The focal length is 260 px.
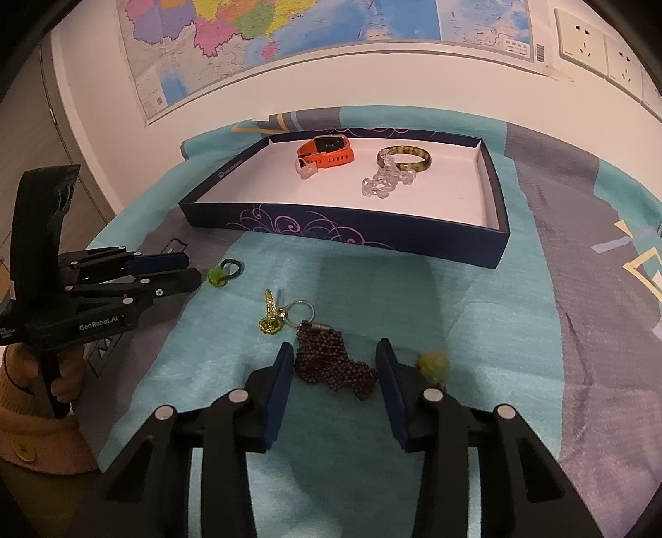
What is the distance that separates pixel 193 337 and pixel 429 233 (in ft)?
0.554

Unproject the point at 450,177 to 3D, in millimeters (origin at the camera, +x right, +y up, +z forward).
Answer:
(121, 112, 223)

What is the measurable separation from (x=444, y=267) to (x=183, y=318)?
7.43 inches

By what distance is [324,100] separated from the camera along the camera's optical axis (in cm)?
34.0

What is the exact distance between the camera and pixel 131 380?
13.5 cm

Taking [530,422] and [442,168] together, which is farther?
[442,168]

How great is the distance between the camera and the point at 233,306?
6.42 inches

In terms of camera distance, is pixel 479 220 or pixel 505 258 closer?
pixel 505 258

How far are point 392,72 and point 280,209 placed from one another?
0.978 feet

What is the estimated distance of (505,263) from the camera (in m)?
0.147

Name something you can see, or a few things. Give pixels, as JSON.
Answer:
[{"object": "purple bead chain", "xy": [331, 364]}]

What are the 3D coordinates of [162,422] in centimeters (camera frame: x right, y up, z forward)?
(-5.2, -4.2, 5.6)

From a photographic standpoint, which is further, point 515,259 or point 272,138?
point 272,138

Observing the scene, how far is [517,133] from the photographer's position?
235mm

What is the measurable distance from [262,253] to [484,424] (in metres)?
0.182

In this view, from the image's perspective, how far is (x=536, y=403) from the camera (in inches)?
3.41

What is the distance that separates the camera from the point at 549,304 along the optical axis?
0.119 m

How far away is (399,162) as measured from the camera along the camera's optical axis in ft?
0.842
